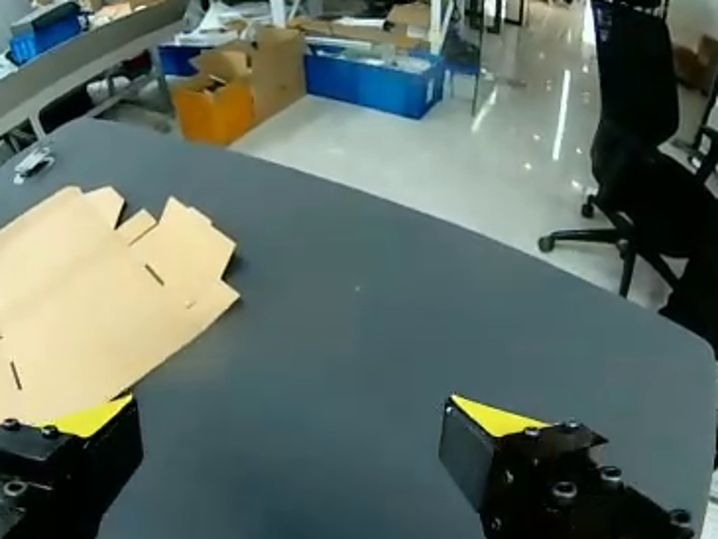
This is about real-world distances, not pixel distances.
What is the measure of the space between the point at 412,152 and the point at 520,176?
0.526 m

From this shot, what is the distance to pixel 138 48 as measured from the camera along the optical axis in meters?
1.826

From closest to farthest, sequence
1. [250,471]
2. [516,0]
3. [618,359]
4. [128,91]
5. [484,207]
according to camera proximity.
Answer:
[250,471], [618,359], [484,207], [128,91], [516,0]

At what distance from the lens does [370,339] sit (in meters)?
0.355

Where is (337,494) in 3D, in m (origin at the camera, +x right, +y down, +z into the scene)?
(-0.011, 0.160, 0.264)

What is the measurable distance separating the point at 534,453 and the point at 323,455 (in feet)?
0.785

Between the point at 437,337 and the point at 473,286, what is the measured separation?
0.235ft

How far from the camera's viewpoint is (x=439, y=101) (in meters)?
2.279

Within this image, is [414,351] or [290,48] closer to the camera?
[414,351]

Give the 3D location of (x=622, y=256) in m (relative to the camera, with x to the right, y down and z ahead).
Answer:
(1.050, -0.045, 1.400)

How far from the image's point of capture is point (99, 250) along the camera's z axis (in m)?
0.428

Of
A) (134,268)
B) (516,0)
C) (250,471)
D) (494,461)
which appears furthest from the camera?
(516,0)

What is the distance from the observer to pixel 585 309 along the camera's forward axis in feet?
1.231

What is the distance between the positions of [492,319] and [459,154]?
168.8 cm

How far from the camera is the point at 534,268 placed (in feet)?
1.355

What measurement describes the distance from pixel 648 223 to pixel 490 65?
2.208m

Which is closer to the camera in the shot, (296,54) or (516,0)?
(296,54)

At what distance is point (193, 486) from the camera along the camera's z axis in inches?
10.25

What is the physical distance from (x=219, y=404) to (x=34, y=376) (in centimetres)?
20.5

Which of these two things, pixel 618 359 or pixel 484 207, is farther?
pixel 484 207

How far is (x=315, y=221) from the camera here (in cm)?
45.9

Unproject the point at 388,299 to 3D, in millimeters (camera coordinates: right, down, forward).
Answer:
(28, 28, 385)

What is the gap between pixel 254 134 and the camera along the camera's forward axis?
6.764 feet
